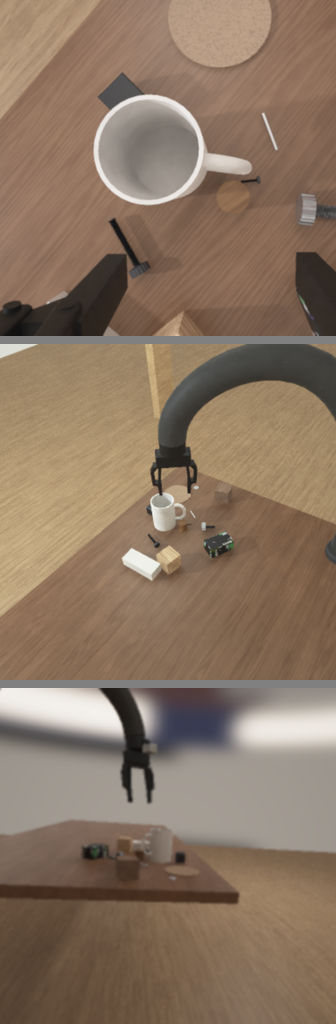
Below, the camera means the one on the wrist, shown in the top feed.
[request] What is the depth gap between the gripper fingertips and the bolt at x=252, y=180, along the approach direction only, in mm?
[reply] 178 millimeters
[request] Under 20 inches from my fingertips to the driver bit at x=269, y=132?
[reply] yes
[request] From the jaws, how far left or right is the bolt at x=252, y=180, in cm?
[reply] right: 4.0 centimeters
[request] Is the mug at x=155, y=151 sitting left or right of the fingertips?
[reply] left
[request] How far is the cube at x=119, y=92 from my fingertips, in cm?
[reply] 20.8 centimeters
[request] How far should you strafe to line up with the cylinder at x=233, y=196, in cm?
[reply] right: 2.0 centimeters
